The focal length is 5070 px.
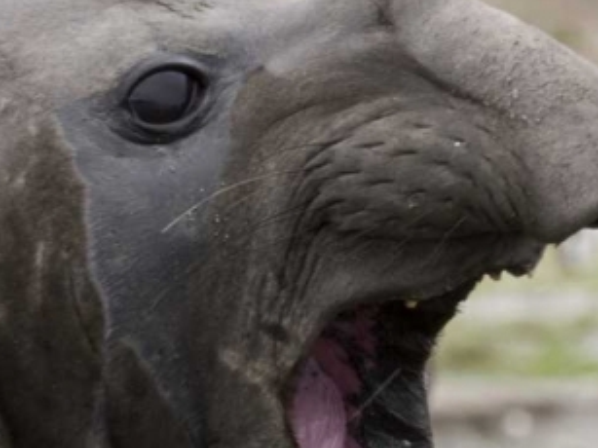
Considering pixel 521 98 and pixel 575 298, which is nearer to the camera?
pixel 521 98

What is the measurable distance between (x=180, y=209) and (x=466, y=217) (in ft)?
2.10

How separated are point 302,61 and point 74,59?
1.49 feet

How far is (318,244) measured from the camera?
31.7ft

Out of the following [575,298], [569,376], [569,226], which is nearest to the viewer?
[569,226]

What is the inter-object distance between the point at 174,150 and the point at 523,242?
827 millimetres

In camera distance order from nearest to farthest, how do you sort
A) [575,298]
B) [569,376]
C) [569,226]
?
[569,226] < [569,376] < [575,298]

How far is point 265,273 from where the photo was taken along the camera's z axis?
9688 mm

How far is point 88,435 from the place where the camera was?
9.71 meters

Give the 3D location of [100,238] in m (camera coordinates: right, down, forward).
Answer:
(-0.38, 0.03, 9.71)

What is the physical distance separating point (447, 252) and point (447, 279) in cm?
5

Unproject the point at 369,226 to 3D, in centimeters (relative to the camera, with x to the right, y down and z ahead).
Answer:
(13, 1, 957)

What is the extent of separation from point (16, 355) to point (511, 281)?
4033 centimetres

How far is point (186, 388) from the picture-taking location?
9.71m

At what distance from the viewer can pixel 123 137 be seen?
32.5 feet

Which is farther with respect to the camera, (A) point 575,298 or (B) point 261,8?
(A) point 575,298

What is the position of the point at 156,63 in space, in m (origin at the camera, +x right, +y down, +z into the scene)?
(-0.28, -0.32, 9.94)

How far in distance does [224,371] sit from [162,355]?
0.13 metres

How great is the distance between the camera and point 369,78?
9.74 m

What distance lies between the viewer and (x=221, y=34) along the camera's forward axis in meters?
10.1

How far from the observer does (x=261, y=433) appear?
9572mm

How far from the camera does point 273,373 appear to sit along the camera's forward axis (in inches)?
378

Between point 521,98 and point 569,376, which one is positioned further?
point 569,376
